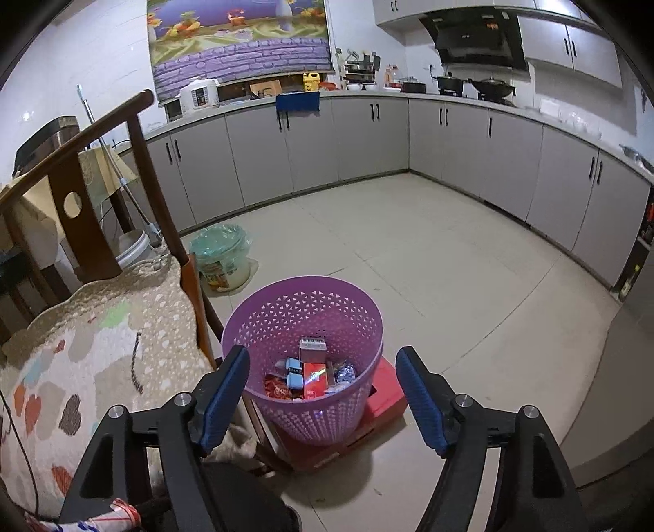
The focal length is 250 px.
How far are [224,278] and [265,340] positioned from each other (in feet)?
2.170

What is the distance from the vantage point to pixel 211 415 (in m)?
0.068

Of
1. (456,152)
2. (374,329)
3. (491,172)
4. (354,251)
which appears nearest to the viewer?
(374,329)

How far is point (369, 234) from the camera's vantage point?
128.5cm

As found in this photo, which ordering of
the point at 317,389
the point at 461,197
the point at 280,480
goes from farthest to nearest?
1. the point at 461,197
2. the point at 280,480
3. the point at 317,389

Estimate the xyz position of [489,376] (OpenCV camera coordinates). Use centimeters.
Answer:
(51.6, 29.0, 60.8)

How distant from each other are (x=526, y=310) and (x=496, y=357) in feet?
1.015

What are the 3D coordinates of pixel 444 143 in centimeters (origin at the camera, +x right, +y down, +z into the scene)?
(94.6, -107.4, 156.5)

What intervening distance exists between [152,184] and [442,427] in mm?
488

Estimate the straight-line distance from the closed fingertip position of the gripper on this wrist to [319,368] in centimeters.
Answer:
32.5

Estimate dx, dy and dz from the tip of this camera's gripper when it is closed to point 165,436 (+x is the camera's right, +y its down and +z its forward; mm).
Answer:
(-47, 9, -76)

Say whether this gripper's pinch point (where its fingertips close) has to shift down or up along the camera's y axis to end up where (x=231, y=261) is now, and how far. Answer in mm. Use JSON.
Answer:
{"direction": "up", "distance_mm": 120}

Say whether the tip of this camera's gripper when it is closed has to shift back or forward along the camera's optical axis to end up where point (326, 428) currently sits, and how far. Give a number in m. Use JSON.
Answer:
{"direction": "forward", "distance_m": 0.176}

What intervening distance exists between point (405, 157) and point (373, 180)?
1.420 feet

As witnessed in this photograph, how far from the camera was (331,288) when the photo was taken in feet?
1.277

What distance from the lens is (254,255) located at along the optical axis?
4.029 ft

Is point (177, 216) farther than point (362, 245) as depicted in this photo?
Yes

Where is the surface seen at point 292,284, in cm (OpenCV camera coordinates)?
(-4.6, 0.3, 39.1)

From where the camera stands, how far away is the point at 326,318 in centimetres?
42.9

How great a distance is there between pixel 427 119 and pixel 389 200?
2.762 feet

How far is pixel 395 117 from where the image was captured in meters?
1.684

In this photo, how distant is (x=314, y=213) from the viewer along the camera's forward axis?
152.1 cm

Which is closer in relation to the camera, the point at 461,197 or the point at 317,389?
the point at 317,389

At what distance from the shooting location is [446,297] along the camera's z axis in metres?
0.885

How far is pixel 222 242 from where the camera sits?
3.315ft

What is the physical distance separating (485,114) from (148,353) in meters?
1.958

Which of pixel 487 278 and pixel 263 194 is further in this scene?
pixel 263 194
